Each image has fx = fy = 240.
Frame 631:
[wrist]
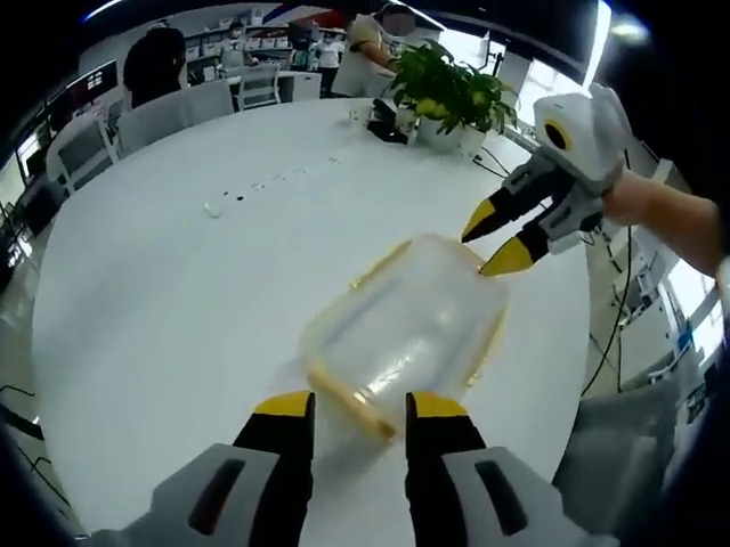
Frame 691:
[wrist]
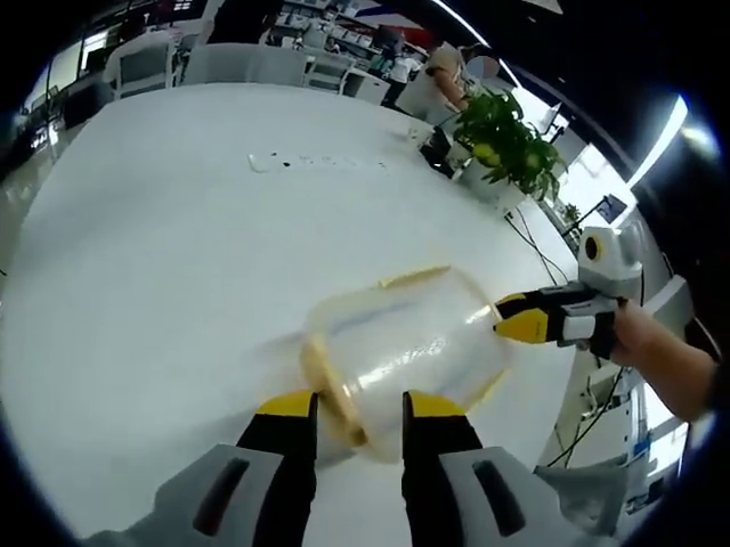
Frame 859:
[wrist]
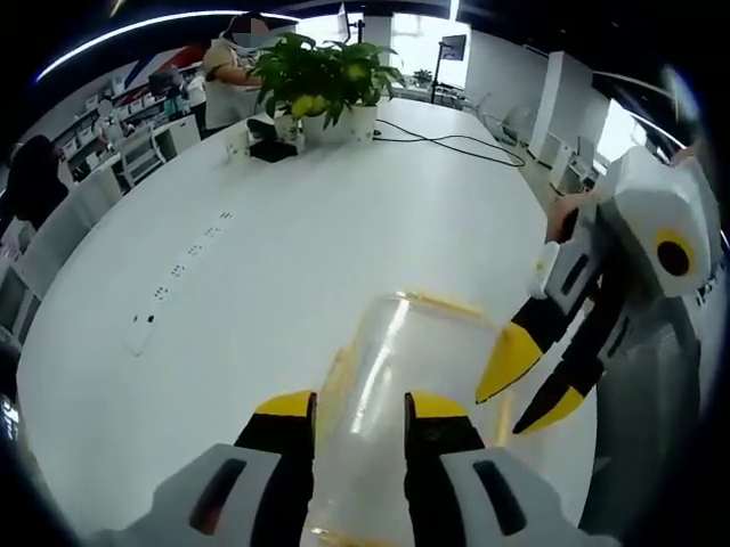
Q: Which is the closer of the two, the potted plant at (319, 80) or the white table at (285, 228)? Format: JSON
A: {"value": "white table"}
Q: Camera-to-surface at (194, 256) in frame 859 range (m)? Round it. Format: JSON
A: {"value_m": 0.29}
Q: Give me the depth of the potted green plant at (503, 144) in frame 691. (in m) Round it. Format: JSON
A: {"value_m": 0.48}
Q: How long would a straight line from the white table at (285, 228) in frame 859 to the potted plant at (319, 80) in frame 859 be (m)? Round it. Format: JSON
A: {"value_m": 0.37}
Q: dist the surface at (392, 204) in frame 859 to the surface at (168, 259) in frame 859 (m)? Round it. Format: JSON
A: {"value_m": 0.37}
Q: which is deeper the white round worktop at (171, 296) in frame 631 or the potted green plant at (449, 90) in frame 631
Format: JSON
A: {"value": "potted green plant"}
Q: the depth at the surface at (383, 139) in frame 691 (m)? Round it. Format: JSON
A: {"value_m": 0.56}
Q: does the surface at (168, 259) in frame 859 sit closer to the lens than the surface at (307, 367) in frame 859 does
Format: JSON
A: {"value": false}
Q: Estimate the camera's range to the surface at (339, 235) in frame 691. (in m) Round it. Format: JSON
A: {"value_m": 0.28}
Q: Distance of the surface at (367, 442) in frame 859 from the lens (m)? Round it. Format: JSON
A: {"value_m": 0.17}
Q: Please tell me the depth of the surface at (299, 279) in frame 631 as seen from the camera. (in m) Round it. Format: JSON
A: {"value_m": 0.25}
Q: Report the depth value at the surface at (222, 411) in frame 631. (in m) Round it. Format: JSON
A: {"value_m": 0.16}
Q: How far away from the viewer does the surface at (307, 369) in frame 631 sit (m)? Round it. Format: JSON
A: {"value_m": 0.19}
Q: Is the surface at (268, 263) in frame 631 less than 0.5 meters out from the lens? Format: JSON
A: {"value": true}
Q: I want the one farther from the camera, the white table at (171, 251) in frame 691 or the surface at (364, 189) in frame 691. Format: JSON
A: {"value": "surface at (364, 189) in frame 691"}
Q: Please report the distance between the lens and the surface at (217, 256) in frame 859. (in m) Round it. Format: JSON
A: {"value_m": 0.29}
